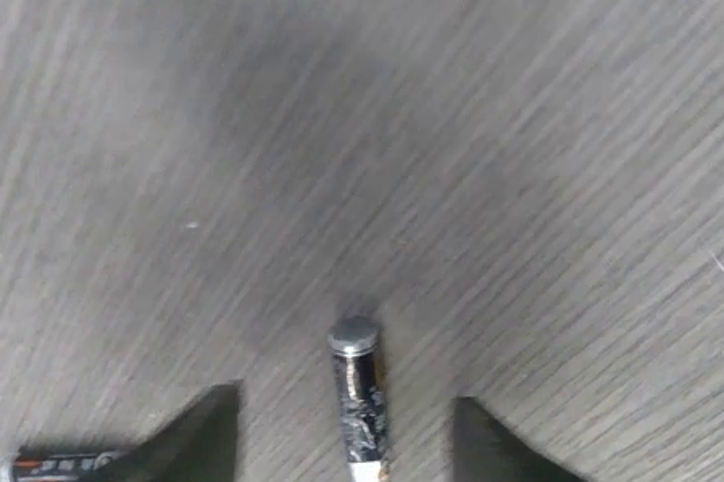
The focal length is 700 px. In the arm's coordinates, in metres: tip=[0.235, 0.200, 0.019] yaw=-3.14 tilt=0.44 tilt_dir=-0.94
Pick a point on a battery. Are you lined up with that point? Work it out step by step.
Battery: at (355, 337)
Where the gripper would land: (348, 400)
Error right in the picture ≈ 0.001 m
Error up in the picture ≈ 0.014 m
Picture right, in the arm's axes = (cos(yaw), sin(yaw)) = (cos(-3.14), sin(-3.14)) = (-1.000, -0.002)
Picture up, in the arm's axes = (-sin(yaw), cos(yaw)) = (0.002, -1.000)
Move = error right × picture right + error up × picture up = 0.001 × (-1.000, -0.002) + 0.014 × (0.002, -1.000) = (-0.001, -0.014) m
Goal = tip + move = (0.235, 0.200) + (-0.001, -0.014) = (0.234, 0.186) m
Length of the move = √((-0.001)² + (-0.014)²) = 0.014 m
Lined up (within 0.02 m)? 0.014 < 0.02, so yes
